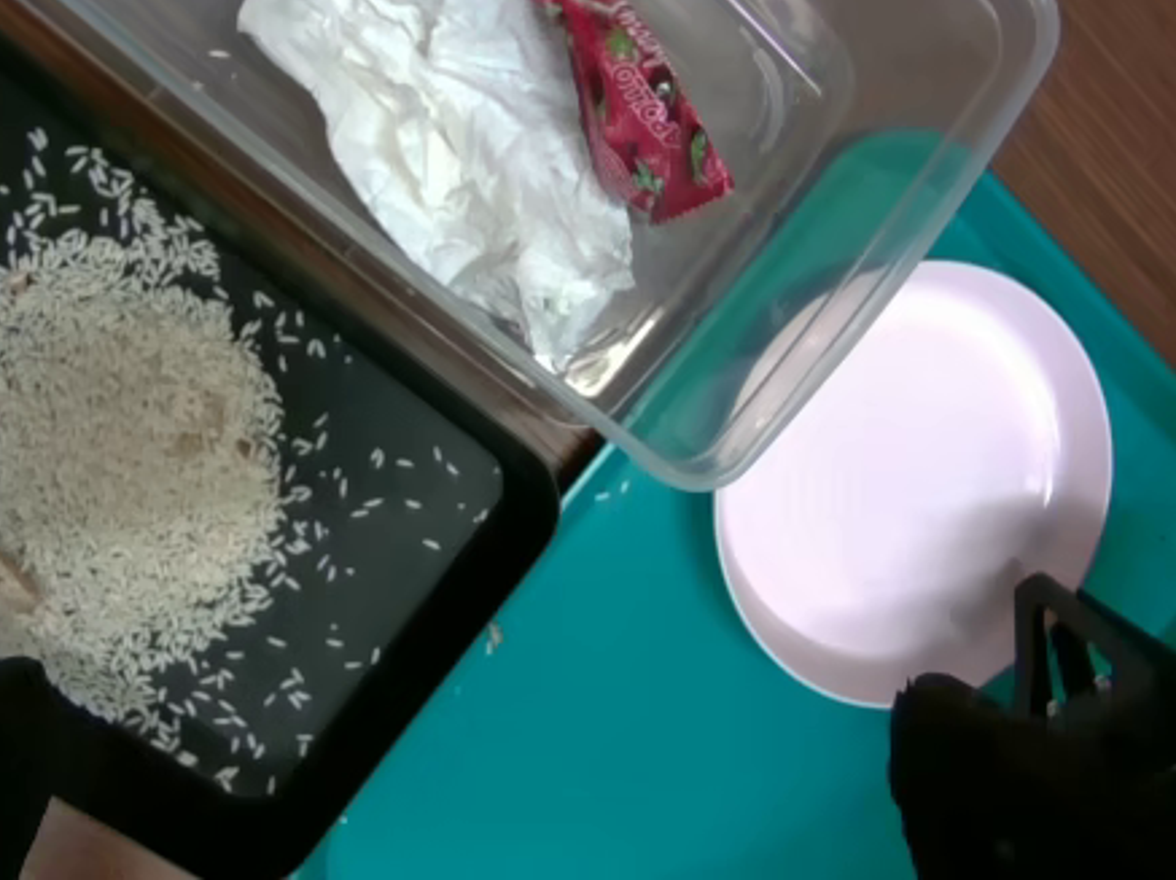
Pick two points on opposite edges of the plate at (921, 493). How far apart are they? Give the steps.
Actual size ≈ 18.7 cm
Edge pixels: (783, 667), (1075, 340)
Apparent size = sqrt((1075 - 783)^2 + (667 - 340)^2) = 438 px
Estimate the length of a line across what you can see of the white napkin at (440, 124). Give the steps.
Actual size ≈ 8.8 cm
Edge pixels: (352, 187), (561, 40)
Apparent size = sqrt((561 - 352)^2 + (187 - 40)^2) = 256 px
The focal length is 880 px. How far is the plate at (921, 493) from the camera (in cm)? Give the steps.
Depth = focal length * actual size / apparent size = 880 * 18.7 / 438 = 37.6 cm
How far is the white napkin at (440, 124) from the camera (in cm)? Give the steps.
Depth = focal length * actual size / apparent size = 880 * 8.8 / 256 = 30.3 cm
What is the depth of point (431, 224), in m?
0.301
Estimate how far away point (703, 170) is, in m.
0.277
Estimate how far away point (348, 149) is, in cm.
28.6
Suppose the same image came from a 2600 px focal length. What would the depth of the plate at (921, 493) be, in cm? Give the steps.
Depth = focal length * actual size / apparent size = 2600 * 18.7 / 438 = 111.0 cm
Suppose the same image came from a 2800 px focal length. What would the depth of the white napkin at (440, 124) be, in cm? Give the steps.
Depth = focal length * actual size / apparent size = 2800 * 8.8 / 256 = 96.3 cm
